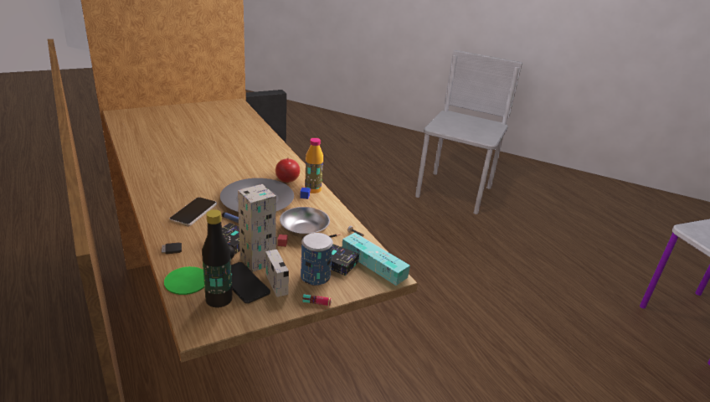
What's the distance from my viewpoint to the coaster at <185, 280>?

About 125cm.

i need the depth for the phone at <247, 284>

About 126cm.

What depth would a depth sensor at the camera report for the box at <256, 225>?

About 125cm.

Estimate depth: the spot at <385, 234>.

About 296cm.

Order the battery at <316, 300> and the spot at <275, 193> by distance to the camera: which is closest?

The battery at <316, 300>.

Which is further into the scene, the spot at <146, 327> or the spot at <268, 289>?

The spot at <146, 327>.

